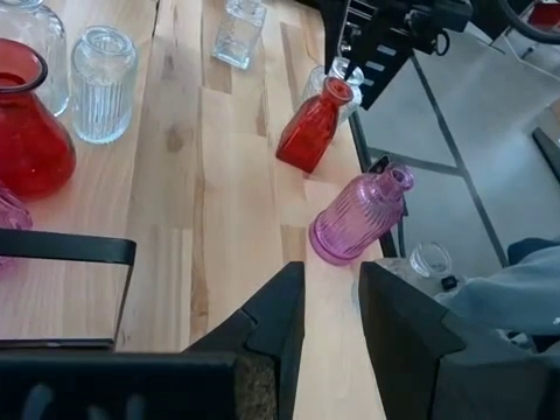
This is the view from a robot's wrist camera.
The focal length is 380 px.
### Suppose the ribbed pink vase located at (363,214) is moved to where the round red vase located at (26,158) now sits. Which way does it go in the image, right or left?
left

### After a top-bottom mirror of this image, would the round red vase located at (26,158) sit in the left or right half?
left

